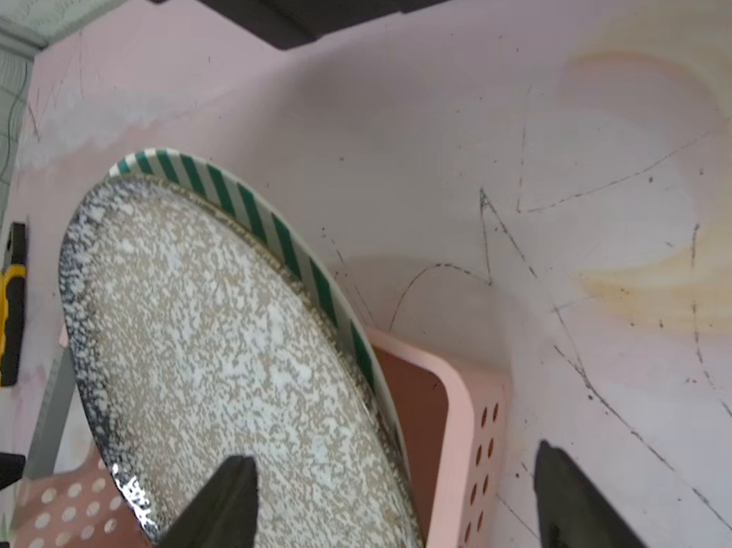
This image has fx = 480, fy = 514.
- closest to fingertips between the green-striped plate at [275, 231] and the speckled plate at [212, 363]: green-striped plate
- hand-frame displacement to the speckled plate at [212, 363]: left: 9.2 cm, down: 8.8 cm, forward: 12.2 cm
